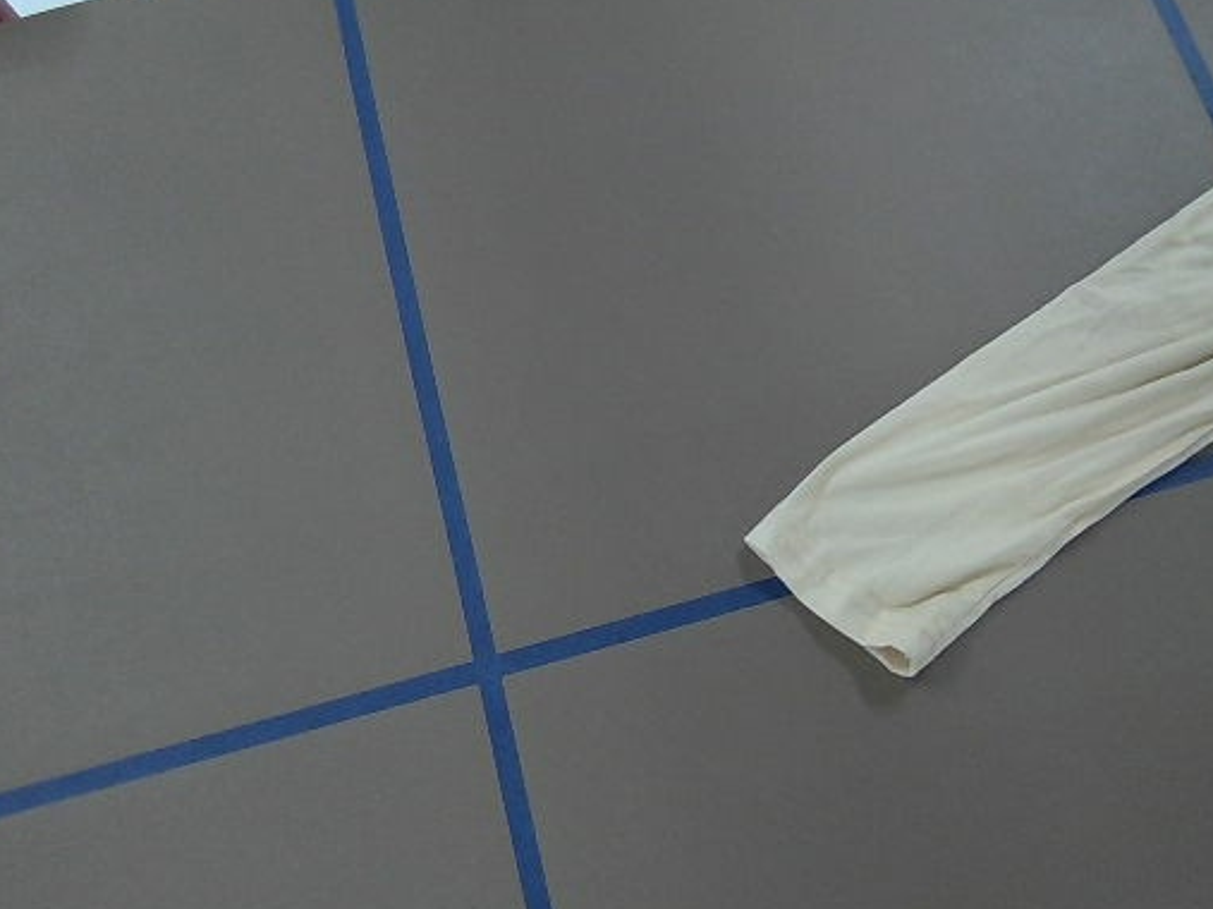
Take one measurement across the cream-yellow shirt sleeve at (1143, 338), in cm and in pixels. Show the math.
Actual span: about 9.3 cm
Opposite edges: (1097, 270), (1211, 438)
Span in the image = sqrt((1211 - 1097)^2 + (438 - 270)^2) = 203 px
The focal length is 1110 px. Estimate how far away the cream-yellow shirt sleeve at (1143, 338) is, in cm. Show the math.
Depth = focal length * actual span / span in the image = 1110 * 9.3 / 203 = 50.9 cm
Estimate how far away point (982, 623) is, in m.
0.476
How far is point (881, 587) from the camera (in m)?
0.478
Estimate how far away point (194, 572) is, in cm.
49.3
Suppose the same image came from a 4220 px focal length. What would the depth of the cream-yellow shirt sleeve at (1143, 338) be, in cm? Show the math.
Depth = focal length * actual span / span in the image = 4220 * 9.3 / 203 = 193.3 cm
